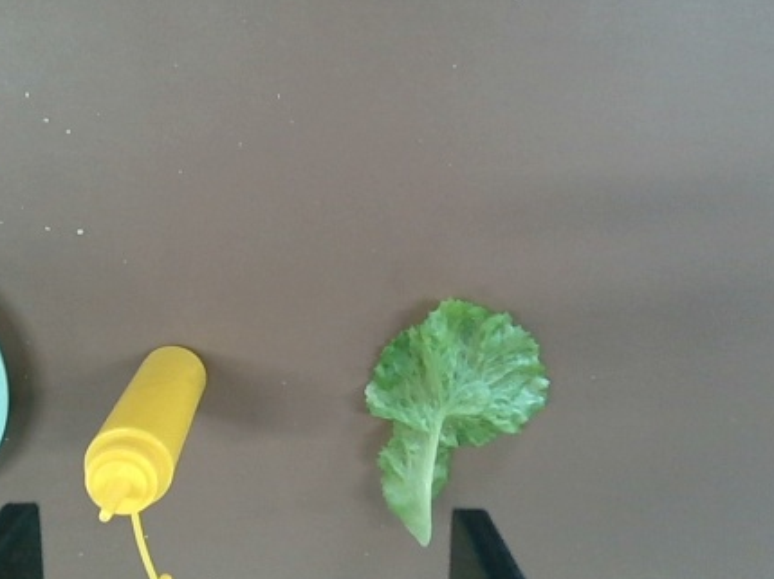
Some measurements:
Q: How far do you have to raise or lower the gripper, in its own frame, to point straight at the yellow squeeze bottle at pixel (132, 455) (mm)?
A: The gripper should go 56 mm down.
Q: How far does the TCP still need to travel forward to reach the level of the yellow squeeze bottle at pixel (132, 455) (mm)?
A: 186 mm ahead.
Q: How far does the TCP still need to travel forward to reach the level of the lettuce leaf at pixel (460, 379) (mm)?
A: 310 mm ahead.
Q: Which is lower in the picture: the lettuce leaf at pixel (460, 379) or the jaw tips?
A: In the picture, the jaw tips appear lower than the lettuce leaf at pixel (460, 379).
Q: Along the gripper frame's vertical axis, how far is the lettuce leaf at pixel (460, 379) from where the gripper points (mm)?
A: Move the gripper 51 mm down.
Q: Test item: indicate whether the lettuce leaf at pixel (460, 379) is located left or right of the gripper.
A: I'm going with right.
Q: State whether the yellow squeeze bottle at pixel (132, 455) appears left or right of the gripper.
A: Left, as far as I can tell.
